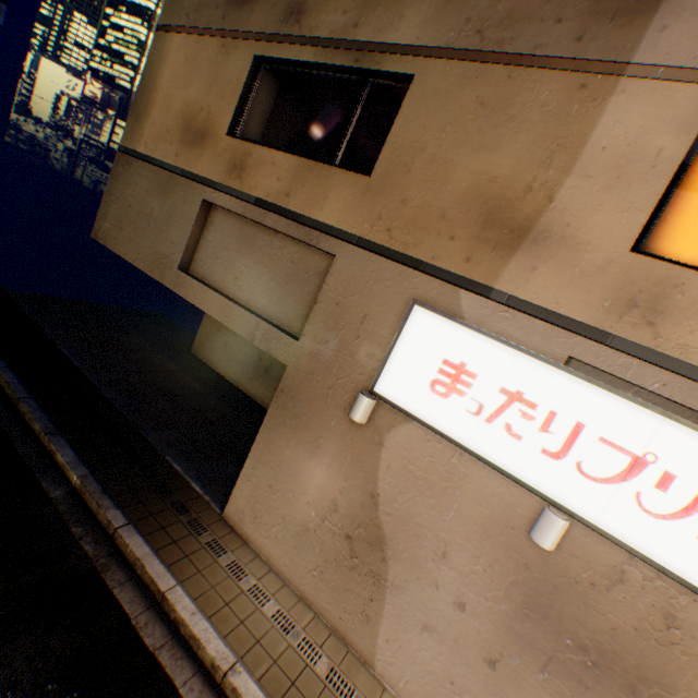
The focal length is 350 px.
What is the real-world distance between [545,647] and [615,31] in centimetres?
759

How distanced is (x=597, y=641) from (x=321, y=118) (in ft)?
30.8

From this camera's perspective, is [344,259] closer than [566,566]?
No

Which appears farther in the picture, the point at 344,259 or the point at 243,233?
the point at 243,233

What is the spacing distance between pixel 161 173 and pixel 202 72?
7.80 ft

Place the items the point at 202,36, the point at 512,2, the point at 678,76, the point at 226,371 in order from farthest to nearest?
the point at 226,371, the point at 202,36, the point at 512,2, the point at 678,76

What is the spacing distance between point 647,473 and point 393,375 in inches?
120

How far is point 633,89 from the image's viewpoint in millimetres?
4156

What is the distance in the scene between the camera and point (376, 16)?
581 cm

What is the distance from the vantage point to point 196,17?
796 centimetres

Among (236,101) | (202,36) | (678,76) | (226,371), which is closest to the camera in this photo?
(678,76)

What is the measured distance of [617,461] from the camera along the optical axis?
3.86m

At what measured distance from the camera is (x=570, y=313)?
4328 millimetres

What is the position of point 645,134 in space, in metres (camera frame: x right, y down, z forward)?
(3.46, -2.51, 4.08)

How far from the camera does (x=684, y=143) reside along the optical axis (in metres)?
3.92

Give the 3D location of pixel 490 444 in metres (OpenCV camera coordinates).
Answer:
(1.80, 1.22, 4.46)

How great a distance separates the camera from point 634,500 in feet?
12.4

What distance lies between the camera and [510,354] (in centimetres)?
440

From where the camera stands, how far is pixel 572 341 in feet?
14.1

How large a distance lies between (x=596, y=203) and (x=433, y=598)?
5630 mm

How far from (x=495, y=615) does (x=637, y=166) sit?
5.82 meters

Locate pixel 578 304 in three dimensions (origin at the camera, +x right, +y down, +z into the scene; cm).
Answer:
(283, -54, 430)

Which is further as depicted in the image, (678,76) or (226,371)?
(226,371)
